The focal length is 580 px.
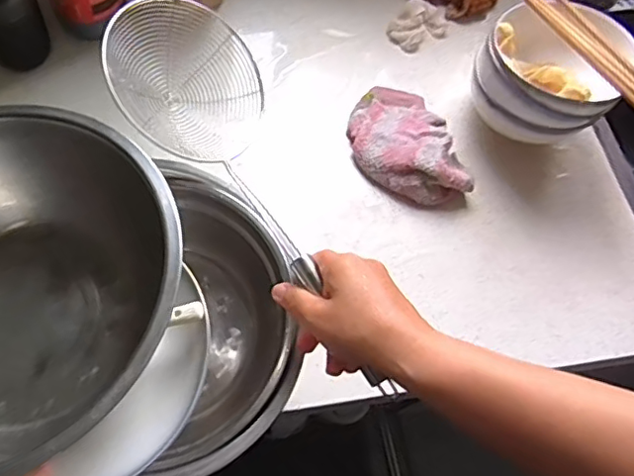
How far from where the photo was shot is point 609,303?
675 mm

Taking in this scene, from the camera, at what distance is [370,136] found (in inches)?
27.14

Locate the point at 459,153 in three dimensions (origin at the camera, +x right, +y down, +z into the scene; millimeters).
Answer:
(160, -97, 706)

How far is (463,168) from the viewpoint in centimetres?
69.4

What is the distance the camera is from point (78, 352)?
0.345 m

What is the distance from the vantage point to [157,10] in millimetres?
484

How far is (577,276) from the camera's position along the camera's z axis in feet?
2.236

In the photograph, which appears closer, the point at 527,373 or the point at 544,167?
the point at 527,373

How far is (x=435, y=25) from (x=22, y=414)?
0.703m

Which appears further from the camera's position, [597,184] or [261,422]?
[597,184]

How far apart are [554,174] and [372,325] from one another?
45.2 centimetres

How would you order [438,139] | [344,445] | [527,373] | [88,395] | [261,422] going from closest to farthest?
[88,395] → [527,373] → [261,422] → [438,139] → [344,445]

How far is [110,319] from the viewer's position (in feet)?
1.159

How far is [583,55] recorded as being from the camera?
2.140 ft

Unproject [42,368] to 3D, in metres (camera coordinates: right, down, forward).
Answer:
(-0.172, 0.082, 0.340)

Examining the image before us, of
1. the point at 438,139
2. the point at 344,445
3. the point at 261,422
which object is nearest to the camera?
the point at 261,422

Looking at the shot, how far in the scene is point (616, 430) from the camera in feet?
1.121

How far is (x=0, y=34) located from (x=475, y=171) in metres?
0.571

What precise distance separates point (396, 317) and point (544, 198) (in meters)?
0.408

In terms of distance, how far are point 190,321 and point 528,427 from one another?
20.8 cm

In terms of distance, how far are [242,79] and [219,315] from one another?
0.740ft

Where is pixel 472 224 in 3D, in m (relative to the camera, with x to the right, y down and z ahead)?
(0.170, -0.015, 0.689)
